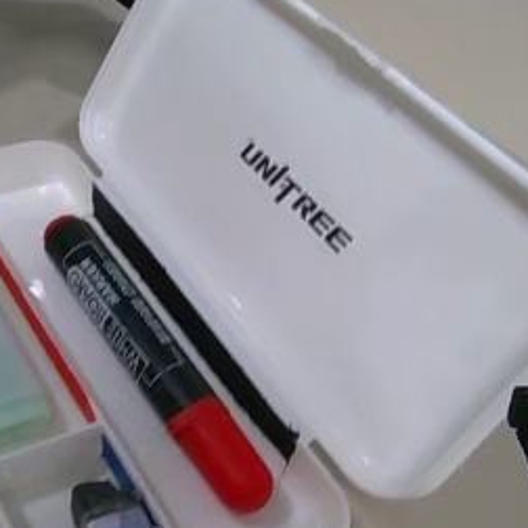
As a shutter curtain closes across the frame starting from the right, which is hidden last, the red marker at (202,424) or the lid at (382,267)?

The red marker

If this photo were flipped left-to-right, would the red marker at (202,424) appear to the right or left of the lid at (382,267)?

Right

